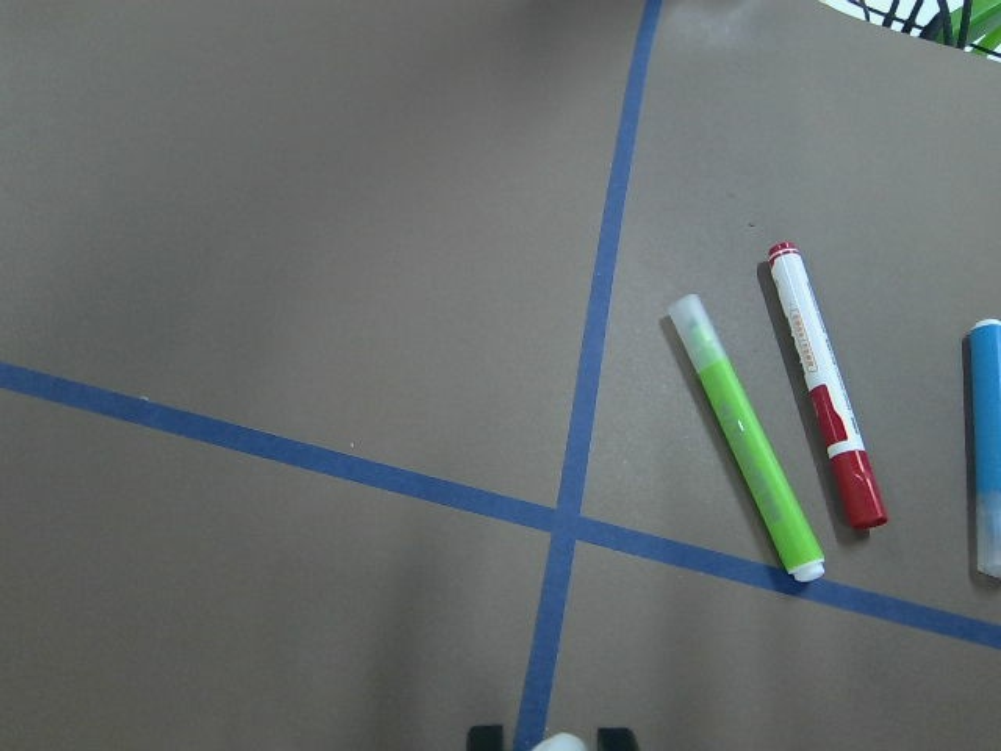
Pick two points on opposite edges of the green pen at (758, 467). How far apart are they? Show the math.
Actual size ~ 13.5 cm
Edges: (679, 301), (812, 579)
Size in pixels = sqrt((812 - 679)**2 + (579 - 301)**2) = 308 px
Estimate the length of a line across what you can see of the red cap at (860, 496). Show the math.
Actual size ~ 3.2 cm
Edges: (847, 453), (870, 526)
Size in pixels = sqrt((870 - 847)**2 + (526 - 453)**2) = 77 px
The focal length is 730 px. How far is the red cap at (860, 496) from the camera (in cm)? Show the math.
Depth = focal length * actual size / size in pixels = 730 * 3.2 / 77 = 30.3 cm
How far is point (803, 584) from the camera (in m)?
0.293
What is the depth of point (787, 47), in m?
0.453
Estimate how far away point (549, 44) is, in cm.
41.7
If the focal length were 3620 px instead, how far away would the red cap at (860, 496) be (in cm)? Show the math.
Depth = focal length * actual size / size in pixels = 3620 * 3.2 / 77 = 150.4 cm
